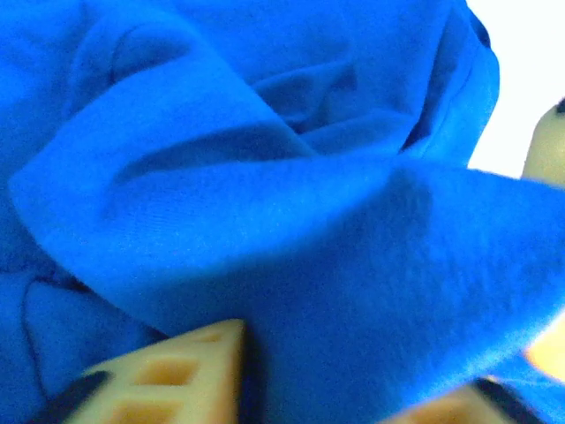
The range from the camera to the surface at (15, 388) is 0.110 m.
Of the surface at (25, 295) and the surface at (335, 270), the more distant from the viewpoint is the surface at (25, 295).
Of the surface at (421, 403) and the surface at (448, 146), the one sitting further away is the surface at (448, 146).
The surface at (267, 54) sits 0.175 m from the camera.
The picture puts the surface at (223, 408) at a depth of 0.069 m.
Between the surface at (448, 146) and the surface at (421, 403), the distance is 0.170 m.
distance from the surface at (223, 408) to the surface at (15, 388) is roughly 0.087 m
